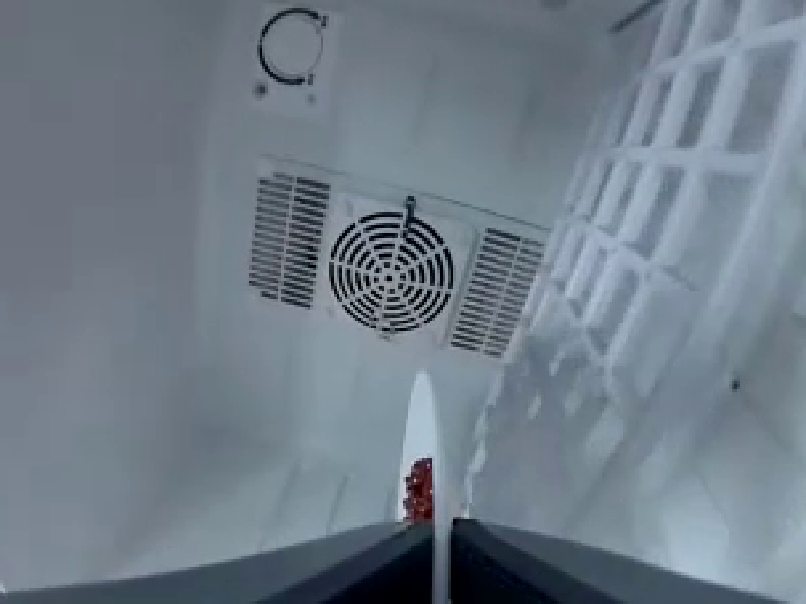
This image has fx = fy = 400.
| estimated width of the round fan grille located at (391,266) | 82 mm. |
